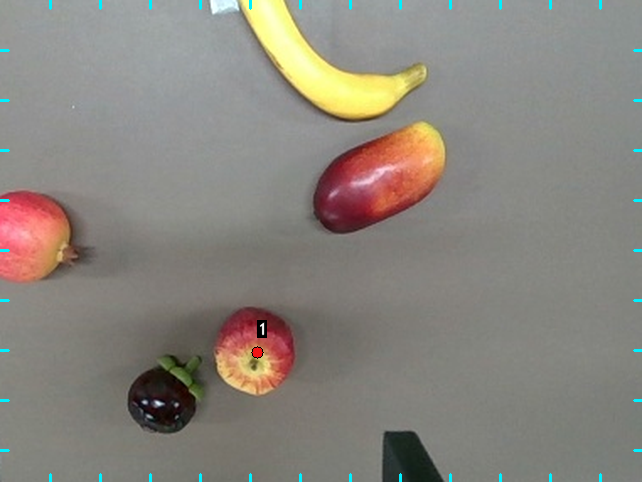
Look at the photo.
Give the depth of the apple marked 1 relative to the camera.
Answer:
Looks like 54.5 cm.
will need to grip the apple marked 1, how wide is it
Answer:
That'd be about 6.8 cm.
